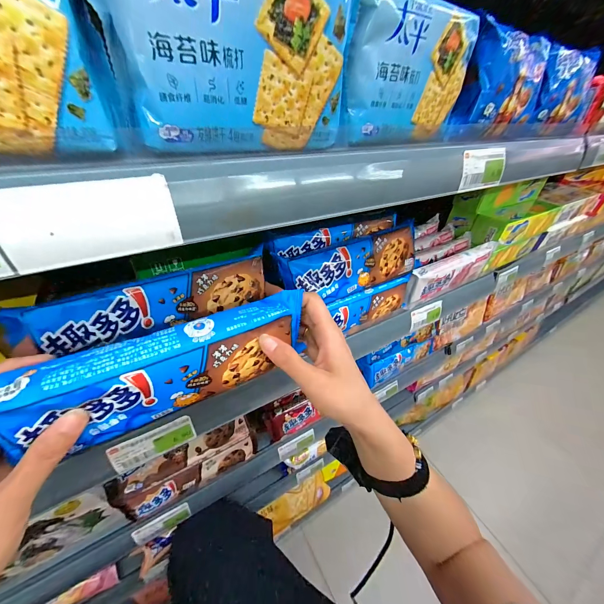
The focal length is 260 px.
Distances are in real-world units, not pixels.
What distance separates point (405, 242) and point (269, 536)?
0.634m

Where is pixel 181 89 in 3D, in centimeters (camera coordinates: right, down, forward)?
(-6.4, -11.3, 14.0)

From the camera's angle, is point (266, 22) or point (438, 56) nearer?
point (266, 22)

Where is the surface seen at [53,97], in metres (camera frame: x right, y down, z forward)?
(-0.116, -0.095, 0.124)

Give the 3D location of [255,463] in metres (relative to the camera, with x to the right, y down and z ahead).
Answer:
(-0.086, 0.298, 0.488)

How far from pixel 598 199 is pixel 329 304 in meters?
0.785

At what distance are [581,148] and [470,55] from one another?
0.317 metres

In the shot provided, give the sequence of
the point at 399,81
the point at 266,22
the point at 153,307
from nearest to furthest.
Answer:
the point at 266,22 → the point at 399,81 → the point at 153,307

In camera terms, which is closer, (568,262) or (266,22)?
(266,22)

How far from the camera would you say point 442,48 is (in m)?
0.208

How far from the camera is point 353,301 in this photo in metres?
0.360

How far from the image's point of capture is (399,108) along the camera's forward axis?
0.216 m

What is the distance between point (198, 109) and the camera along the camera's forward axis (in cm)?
14.9

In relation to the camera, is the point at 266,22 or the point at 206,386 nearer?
the point at 266,22

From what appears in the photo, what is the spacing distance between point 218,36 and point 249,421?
48.3 cm

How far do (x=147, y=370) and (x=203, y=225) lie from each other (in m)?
0.108

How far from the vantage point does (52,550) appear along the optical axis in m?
0.361

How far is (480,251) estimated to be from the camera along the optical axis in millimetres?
479

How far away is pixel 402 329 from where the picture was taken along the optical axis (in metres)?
0.459

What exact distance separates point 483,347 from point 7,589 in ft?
4.043

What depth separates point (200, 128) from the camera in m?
0.155

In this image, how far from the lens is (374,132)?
0.713 feet

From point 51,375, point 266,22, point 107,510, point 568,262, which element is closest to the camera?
point 266,22
